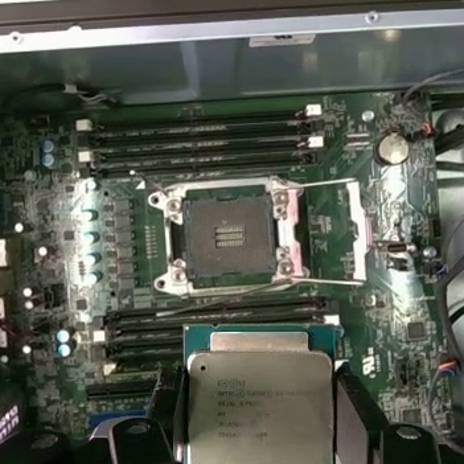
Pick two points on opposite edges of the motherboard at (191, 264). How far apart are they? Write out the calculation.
Physical size ≈ 28.1 cm
Edges: (15, 271), (438, 255)
Size in the image = √((438 − 15)² + (271 − 255)²) = 423 px
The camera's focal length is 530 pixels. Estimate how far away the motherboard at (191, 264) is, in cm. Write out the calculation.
Distance from the camera = focal length × physical size / size in the image = 530 × 28.1 / 423 = 35.2 cm
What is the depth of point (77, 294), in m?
0.35
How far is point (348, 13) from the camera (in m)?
0.20
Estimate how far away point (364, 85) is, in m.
0.34
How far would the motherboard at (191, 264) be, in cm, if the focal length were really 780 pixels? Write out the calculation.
Distance from the camera = focal length × physical size / size in the image = 780 × 28.1 / 423 = 51.8 cm
